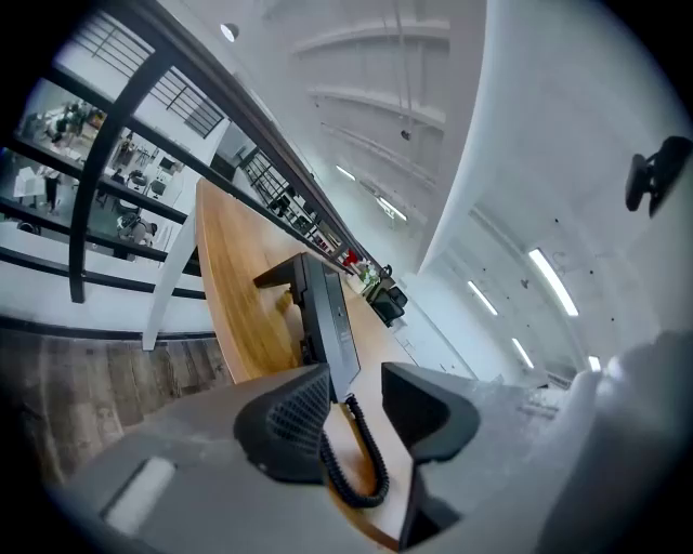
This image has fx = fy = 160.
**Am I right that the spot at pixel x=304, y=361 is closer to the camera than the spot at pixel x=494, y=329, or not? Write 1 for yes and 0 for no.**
1

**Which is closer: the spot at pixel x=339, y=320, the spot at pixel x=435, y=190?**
spot at pixel x=339, y=320

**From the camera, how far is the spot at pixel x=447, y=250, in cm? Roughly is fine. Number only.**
445

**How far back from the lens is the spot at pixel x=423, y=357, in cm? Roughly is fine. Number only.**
472

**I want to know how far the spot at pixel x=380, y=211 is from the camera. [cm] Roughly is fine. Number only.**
527

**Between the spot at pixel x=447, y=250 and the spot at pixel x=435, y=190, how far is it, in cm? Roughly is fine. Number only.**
338

